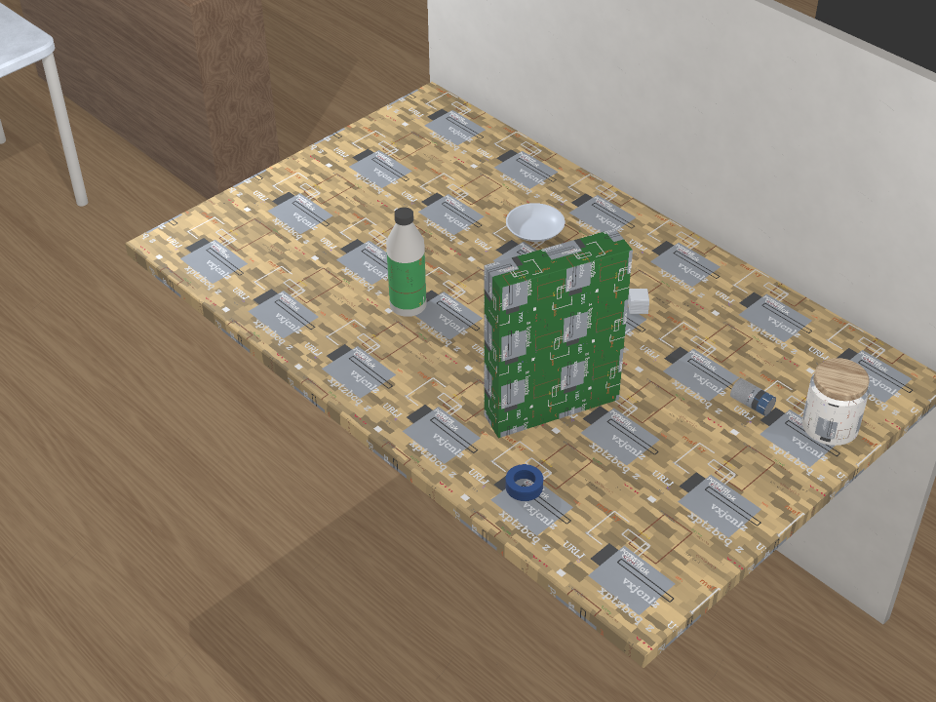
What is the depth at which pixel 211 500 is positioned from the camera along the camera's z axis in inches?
113.51

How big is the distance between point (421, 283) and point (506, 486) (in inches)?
16.25

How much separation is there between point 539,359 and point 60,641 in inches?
45.23

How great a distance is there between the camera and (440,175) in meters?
2.623

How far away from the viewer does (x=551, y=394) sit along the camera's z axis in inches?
83.83

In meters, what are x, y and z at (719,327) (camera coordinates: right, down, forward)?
(0.405, -0.039, 2.321)

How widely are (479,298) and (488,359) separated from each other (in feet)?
1.028

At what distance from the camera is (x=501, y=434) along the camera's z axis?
7.028ft

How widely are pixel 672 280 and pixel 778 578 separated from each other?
27.00 inches

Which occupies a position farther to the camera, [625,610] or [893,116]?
[893,116]

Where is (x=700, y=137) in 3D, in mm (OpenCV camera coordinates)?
(385, -352, 2380)

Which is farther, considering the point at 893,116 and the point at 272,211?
the point at 272,211

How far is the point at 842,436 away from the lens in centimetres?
211.0

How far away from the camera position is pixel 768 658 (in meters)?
2.601

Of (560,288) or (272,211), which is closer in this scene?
(560,288)

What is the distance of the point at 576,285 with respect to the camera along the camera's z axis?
6.560 ft

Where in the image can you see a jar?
(836, 402)

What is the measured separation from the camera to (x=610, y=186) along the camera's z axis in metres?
2.596
